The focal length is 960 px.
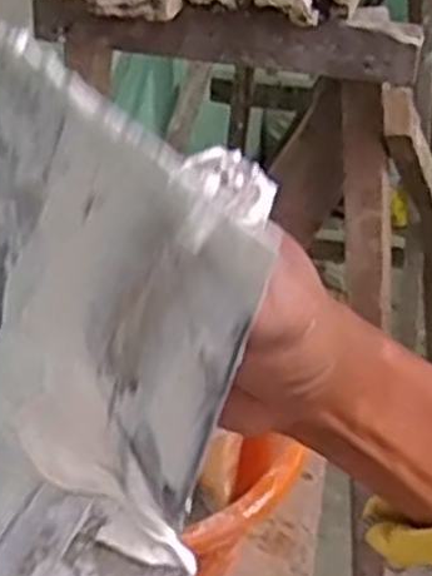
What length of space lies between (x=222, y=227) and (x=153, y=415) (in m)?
0.084

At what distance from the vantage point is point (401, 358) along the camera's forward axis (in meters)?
0.389

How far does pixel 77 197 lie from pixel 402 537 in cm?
22.0

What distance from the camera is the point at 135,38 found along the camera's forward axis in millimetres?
888

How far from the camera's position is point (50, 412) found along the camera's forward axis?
31.7cm

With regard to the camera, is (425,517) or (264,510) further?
(264,510)

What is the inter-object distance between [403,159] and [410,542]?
0.581 metres

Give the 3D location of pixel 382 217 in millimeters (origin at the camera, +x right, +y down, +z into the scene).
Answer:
(168, -72, 966)

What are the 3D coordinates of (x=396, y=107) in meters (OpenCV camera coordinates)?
(0.166, -0.166, 0.871)

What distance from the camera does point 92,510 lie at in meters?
0.330

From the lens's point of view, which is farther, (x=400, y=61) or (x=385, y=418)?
(x=400, y=61)

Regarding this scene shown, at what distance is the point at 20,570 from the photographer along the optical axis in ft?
1.143

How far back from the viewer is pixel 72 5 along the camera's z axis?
846 mm

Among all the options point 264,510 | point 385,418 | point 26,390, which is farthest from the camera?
point 264,510

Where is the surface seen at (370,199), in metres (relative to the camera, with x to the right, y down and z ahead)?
(0.153, -0.088, 0.947)

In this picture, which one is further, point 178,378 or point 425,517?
point 425,517

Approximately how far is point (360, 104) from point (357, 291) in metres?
0.196

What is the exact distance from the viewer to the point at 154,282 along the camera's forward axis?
0.261 meters

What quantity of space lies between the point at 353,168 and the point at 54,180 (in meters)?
0.689

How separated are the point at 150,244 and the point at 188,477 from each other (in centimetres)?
7.9

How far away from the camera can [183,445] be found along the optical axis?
0.287 meters

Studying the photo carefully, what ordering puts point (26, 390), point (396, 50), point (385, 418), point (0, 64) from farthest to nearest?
1. point (396, 50)
2. point (385, 418)
3. point (26, 390)
4. point (0, 64)

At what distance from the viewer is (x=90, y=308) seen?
0.289 m
